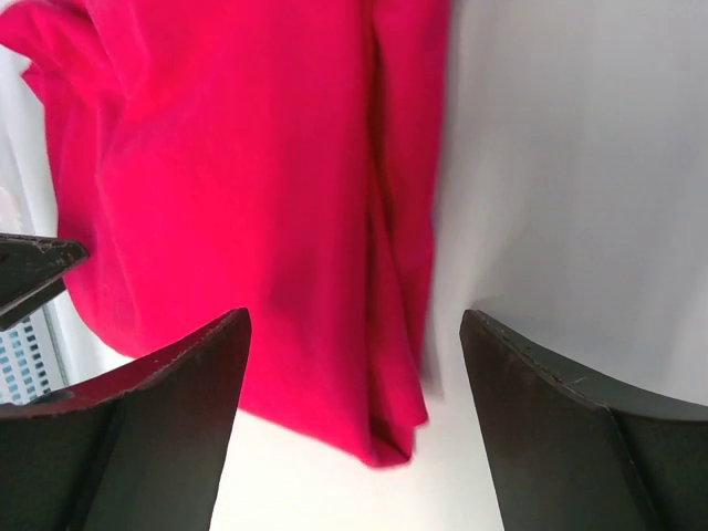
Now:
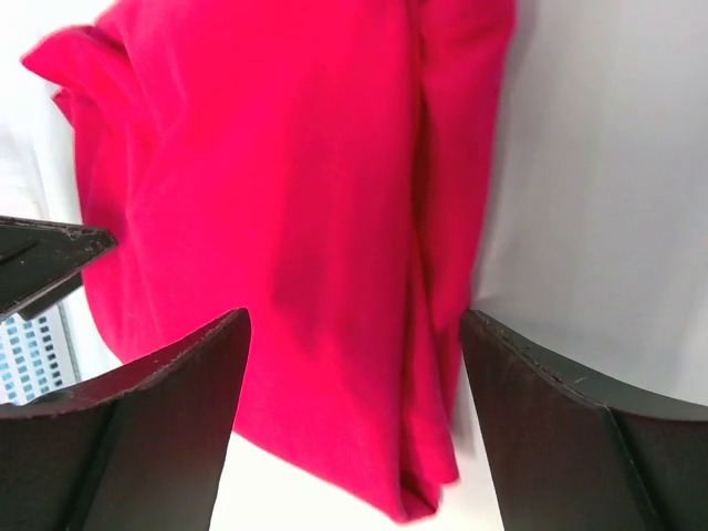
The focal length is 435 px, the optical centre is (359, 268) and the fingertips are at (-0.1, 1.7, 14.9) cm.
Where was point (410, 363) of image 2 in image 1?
[375, 305]
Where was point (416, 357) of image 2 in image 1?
[381, 299]
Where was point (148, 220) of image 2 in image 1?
[118, 189]
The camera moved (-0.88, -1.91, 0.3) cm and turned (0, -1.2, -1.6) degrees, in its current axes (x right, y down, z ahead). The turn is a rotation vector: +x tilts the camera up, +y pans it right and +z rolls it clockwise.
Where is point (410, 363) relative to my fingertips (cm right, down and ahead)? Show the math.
In image 1: (375, 305)
Lens distortion: small
Without the rotation = (375, 305) rotated by (0, 1.2, 1.6) degrees = (383, 306)
Disparity in y = 306 − 363 = -57 px
Pixels from centre = 306 − 268 = 38 px
Depth = (focal length × move down − pixels from centre × move ahead) / disparity = (435 × (-1.91) − 38 × 0.3) / (-57) = (-830.85 − 11.4) / (-57) = -842.25 / (-57) = 14.8 cm
Right of the camera = (x − centre x) × depth / focal length = (410 − 359) × 14.8 / 435 = 1.7 cm
Down from the camera = (y − centre y) × depth / focal length = (363 − 268) × 14.8 / 435 = 3.2 cm
From the fingertips = (right, down, depth) − fingertips = (1.7, 3.2, 14.8) − (-0.1, 1.7, 14.9) = (1.8, 1.5, -0.1) cm
Between the fingers? yes
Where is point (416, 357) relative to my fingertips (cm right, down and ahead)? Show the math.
In image 1: (381, 299)
Lens distortion: small
Without the rotation = (381, 299) rotated by (0, 1.2, 1.6) degrees = (389, 300)
Disparity in y = 300 − 357 = -57 px
Pixels from centre = 300 − 268 = 32 px
Depth = (focal length × move down − pixels from centre × move ahead) / disparity = (435 × (-1.91) − 32 × 0.3) / (-57) = (-830.85 − 9.6) / (-57) = -840.45 / (-57) = 14.7 cm
Right of the camera = (x − centre x) × depth / focal length = (416 − 359) × 14.7 / 435 = 1.9 cm
Down from the camera = (y − centre y) × depth / focal length = (357 − 268) × 14.7 / 435 = 3.0 cm
From the fingertips = (right, down, depth) − fingertips = (1.9, 3.0, 14.7) − (-0.1, 1.7, 14.9) = (2.0, 1.3, -0.2) cm
Between the fingers? maybe
